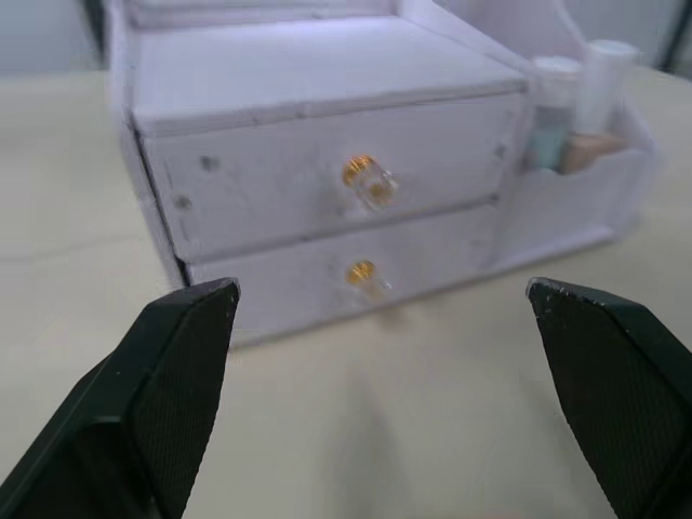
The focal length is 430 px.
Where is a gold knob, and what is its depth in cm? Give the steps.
Position in the image: (368, 178)
Edge pixels: (356, 193), (382, 166)
Size in the image = sqrt((382 - 356)**2 + (193 - 166)**2) = 37 px
Physical size ~ 1.5 cm
Distance from the camera = focal length * physical size / size in the image = 430 * 1.5 / 37 = 17.4 cm
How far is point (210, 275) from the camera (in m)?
0.173
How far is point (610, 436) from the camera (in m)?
0.070
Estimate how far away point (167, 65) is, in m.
0.185
